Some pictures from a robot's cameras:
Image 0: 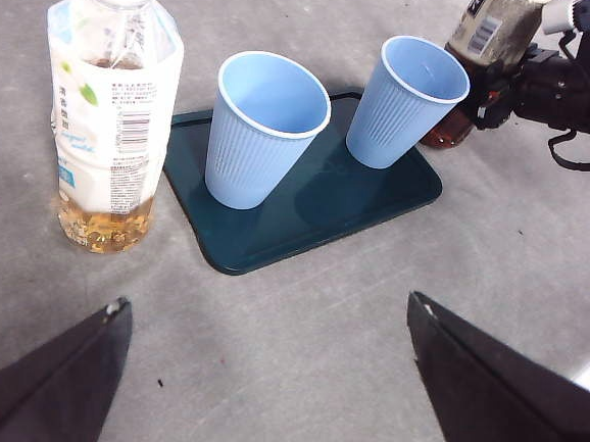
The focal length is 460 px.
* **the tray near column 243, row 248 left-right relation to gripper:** Left.
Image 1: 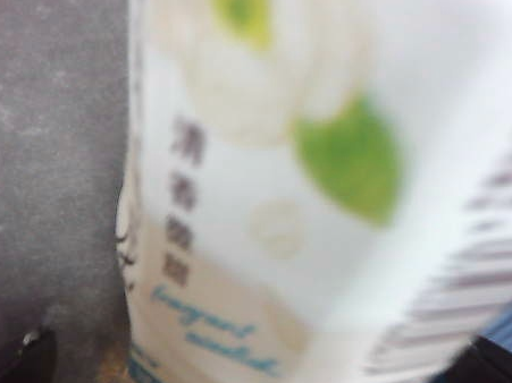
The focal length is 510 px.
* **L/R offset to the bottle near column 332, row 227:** 0.2 inches to the right.
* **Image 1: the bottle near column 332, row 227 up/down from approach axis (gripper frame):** 2.2 inches up.
